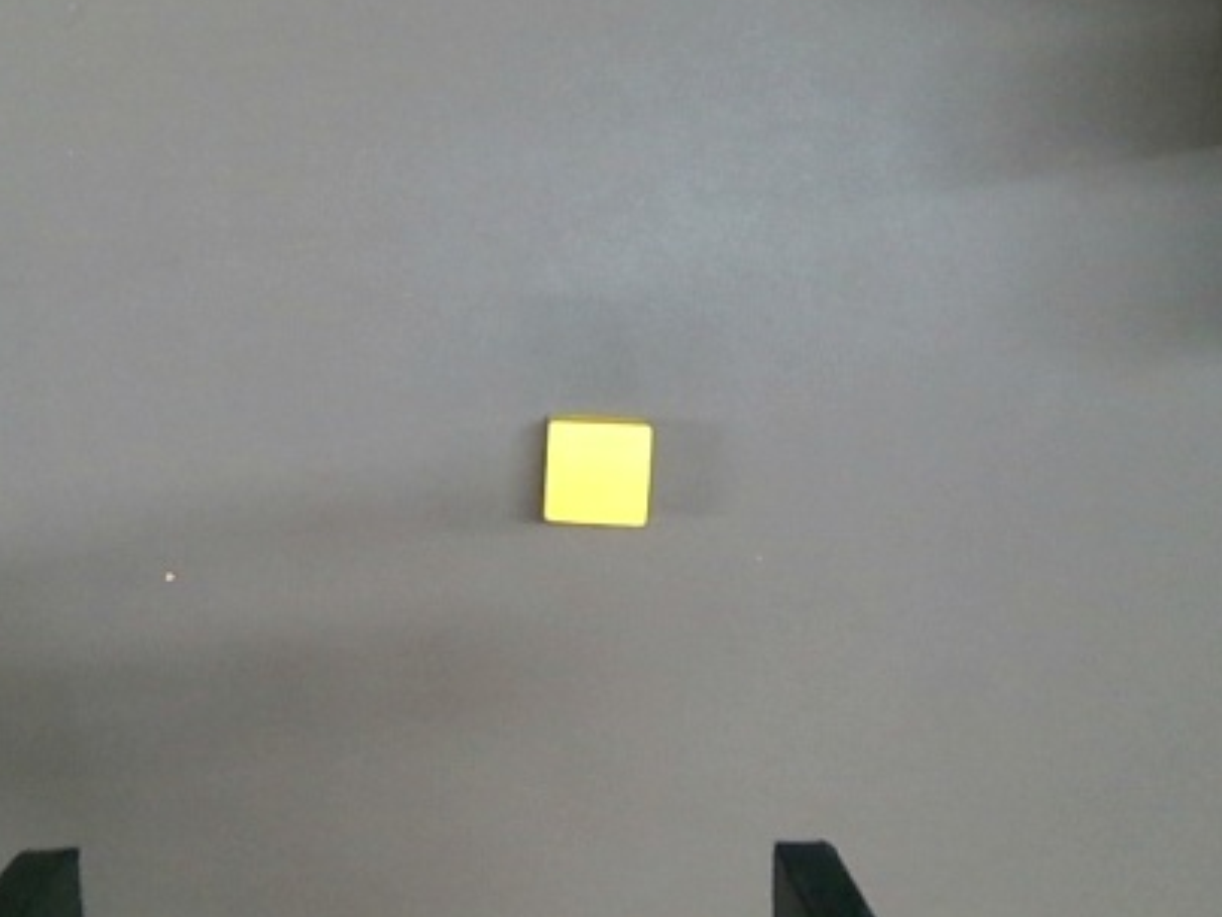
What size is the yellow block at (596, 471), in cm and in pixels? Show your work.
True size: about 5.4 cm
Opposite edges: (544, 468), (655, 475)
Size in the image = sqrt((655 - 544)^2 + (475 - 468)^2) = 111 px
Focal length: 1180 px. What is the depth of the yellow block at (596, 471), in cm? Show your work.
Depth = focal length * true size / size in the image = 1180 * 5.4 / 111 = 57.4 cm
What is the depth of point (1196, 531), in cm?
60.3
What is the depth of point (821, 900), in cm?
13.1
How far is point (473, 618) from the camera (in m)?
0.623
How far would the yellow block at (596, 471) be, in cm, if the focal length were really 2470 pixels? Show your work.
Depth = focal length * true size / size in the image = 2470 * 5.4 / 111 = 120.2 cm
